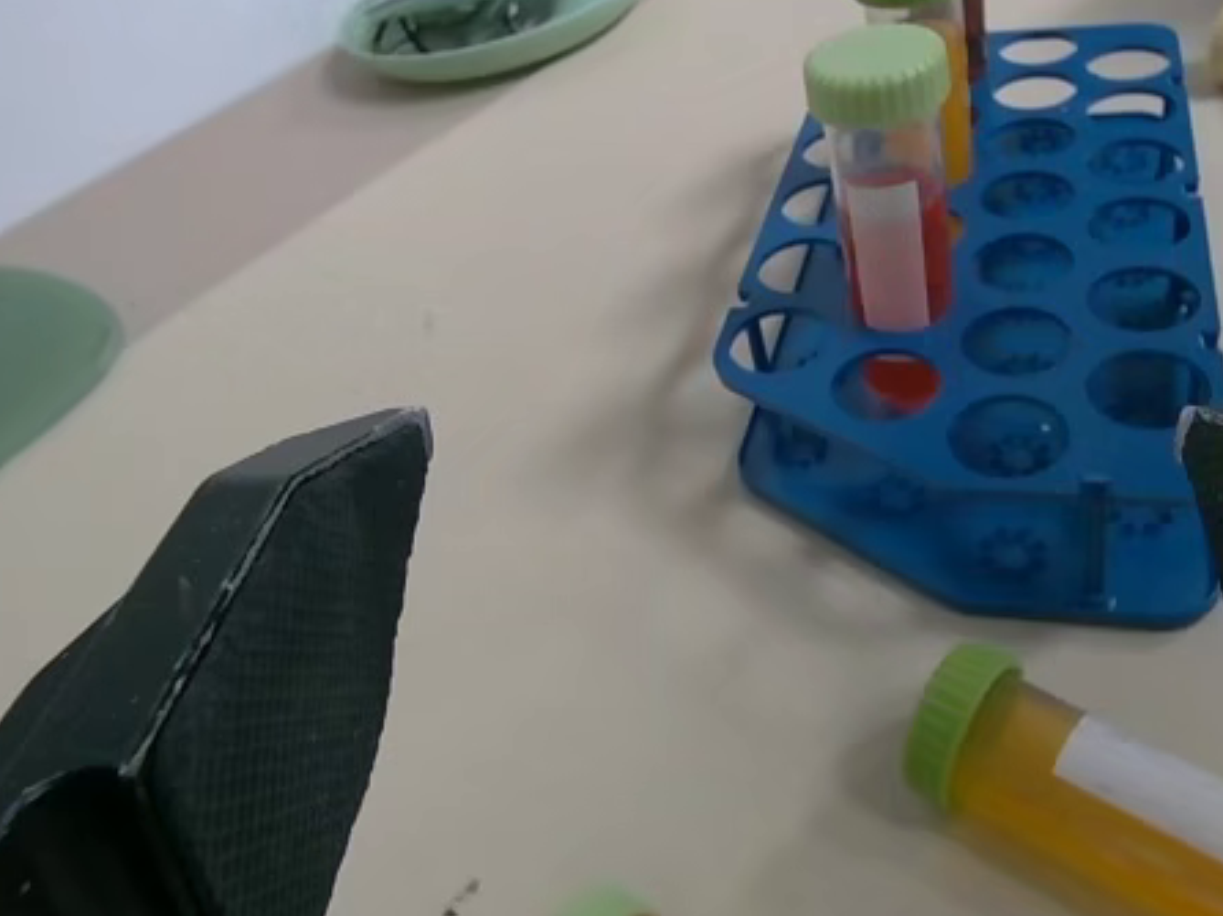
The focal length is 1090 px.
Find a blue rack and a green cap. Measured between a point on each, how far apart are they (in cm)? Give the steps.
Blue rack: at (1029, 497), depth ≈ 23.7 cm
Green cap: at (969, 670), depth ≈ 22.1 cm
Gap across the image ≈ 3.8 cm
Depth gap = 23.7 - 22.1 = 1.6 cm
Straight-line distance = √(gap across the image² + depth gap²) = √(3.8² + 1.6²) = 4.1 cm
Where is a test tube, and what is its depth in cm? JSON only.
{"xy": [1202, 857], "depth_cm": 18.9}
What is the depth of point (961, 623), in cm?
26.4
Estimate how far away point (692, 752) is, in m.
0.250
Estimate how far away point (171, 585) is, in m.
0.067
